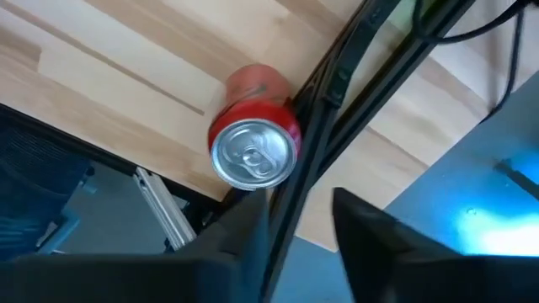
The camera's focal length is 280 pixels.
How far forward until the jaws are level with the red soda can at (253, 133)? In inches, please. It's 2.6in.
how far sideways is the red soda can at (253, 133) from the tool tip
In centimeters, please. Roughly 2.3cm left for the red soda can at (253, 133).
